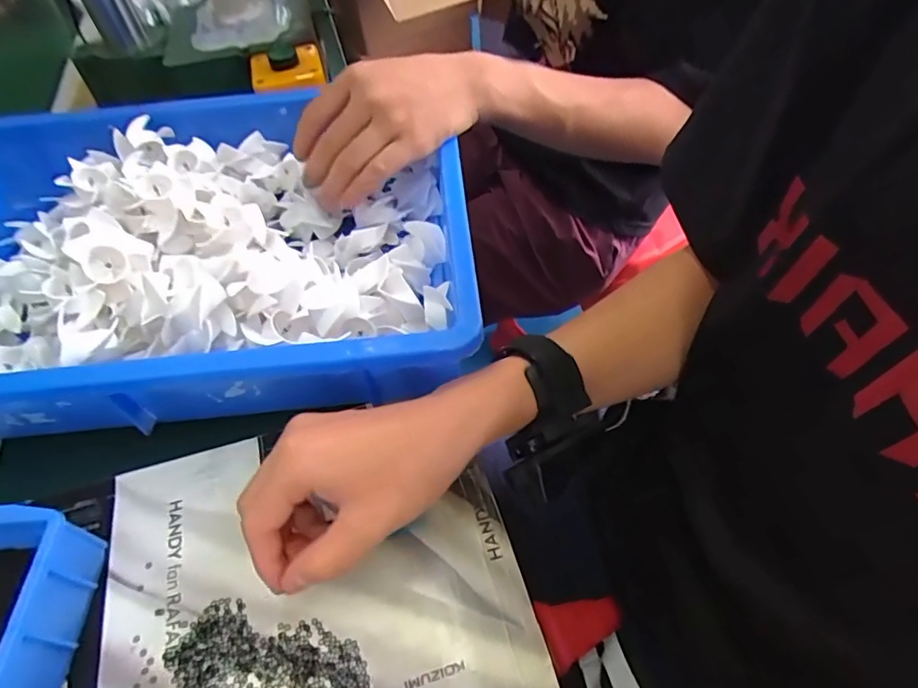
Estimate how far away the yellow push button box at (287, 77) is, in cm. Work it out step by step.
Edge pixels: (251, 77), (322, 63)
True size ≈ 7.1 cm
Size in pixels = √((322 - 251)² + (77 - 63)²) = 72 px
Focal length ≈ 530 px
Depth = focal length × true size / size in pixels = 530 × 7.1 / 72 = 52.3 cm
